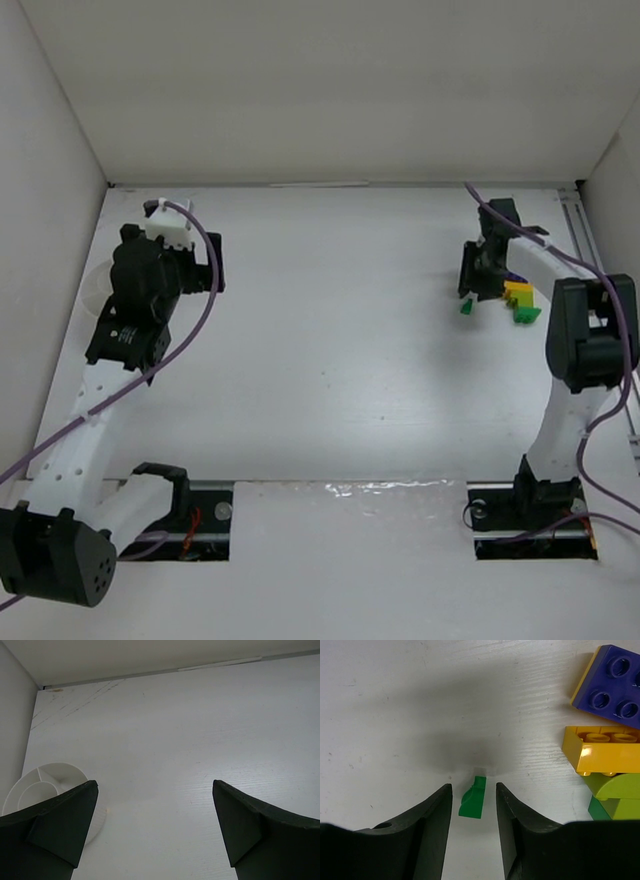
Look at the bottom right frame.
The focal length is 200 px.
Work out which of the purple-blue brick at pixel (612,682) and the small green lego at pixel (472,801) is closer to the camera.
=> The purple-blue brick is nearer the lens.
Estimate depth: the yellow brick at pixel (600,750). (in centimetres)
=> The depth is 11.1 cm.
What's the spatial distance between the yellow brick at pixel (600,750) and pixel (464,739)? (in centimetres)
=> The distance is about 8.8 cm.
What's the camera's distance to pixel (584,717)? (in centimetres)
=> Close to 13.3 cm.
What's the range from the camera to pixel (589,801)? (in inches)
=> Maybe 6.6 in.
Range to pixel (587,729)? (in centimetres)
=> The camera is 13.5 cm from pixel (587,729).
